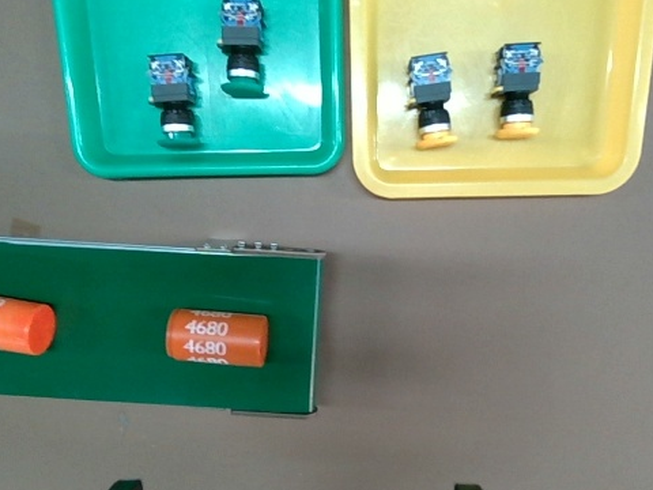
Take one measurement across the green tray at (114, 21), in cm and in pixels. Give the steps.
Actual size ≈ 25.3 cm
Edges: (64, 77), (343, 77)
Size in pixels = 343 − 64 = 279 px
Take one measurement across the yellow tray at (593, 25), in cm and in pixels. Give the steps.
Actual size ≈ 26.4 cm
Edges: (353, 87), (648, 87)
Size in pixels = 648 − 353 = 295 px
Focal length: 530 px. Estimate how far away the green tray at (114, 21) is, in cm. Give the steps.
Depth = focal length × actual size ÷ size in pixels = 530 × 25.3 ÷ 279 = 48.1 cm
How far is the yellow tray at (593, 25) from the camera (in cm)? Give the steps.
Depth = focal length × actual size ÷ size in pixels = 530 × 26.4 ÷ 295 = 47.4 cm
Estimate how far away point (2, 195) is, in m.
0.522
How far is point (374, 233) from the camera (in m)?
0.527
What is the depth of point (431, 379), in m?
0.566
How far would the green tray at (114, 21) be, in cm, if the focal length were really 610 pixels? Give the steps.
Depth = focal length × actual size ÷ size in pixels = 610 × 25.3 ÷ 279 = 55.3 cm
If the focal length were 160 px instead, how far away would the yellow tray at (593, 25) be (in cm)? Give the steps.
Depth = focal length × actual size ÷ size in pixels = 160 × 26.4 ÷ 295 = 14.3 cm
